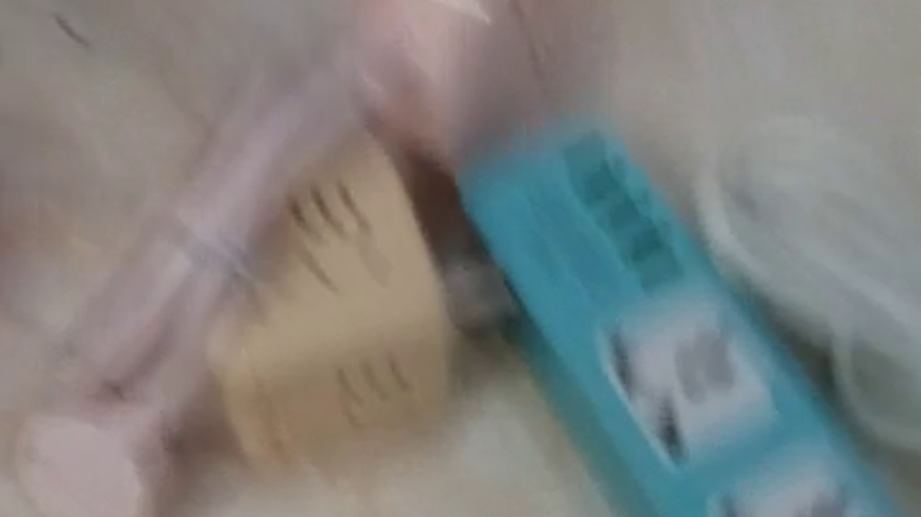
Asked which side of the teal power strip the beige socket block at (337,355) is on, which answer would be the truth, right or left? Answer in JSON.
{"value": "left"}

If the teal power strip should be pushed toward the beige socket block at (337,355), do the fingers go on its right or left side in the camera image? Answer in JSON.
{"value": "right"}

